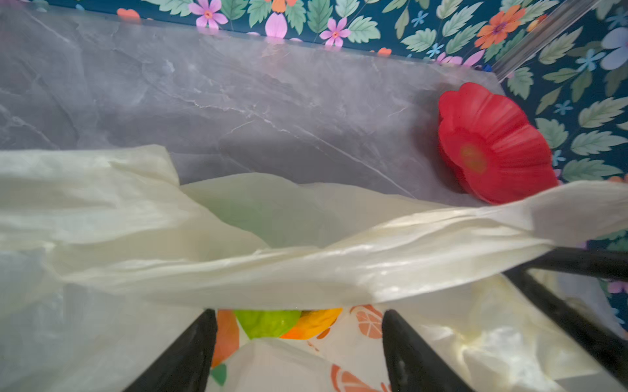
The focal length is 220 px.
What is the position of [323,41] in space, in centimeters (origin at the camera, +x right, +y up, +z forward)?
(4.7, 31.0, 46.5)

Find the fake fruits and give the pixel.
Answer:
(269,322)

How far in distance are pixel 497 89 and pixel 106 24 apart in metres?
0.801

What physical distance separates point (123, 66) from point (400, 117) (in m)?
0.472

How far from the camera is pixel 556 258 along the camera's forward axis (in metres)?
0.107

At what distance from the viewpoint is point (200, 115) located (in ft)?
1.085

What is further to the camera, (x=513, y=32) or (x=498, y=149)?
(x=513, y=32)

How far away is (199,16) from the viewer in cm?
39.5

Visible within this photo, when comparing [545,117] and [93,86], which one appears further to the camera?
[545,117]

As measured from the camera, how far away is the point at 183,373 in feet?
0.222

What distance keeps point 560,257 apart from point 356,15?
1.584ft

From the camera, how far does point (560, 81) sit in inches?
19.19

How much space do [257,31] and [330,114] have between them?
218mm

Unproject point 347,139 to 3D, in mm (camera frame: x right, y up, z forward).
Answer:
(79, 95, 379)

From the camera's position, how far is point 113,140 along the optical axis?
29.0 centimetres

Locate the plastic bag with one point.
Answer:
(306, 271)

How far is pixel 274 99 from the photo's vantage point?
373 mm

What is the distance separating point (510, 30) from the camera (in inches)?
19.51

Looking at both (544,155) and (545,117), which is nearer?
(544,155)
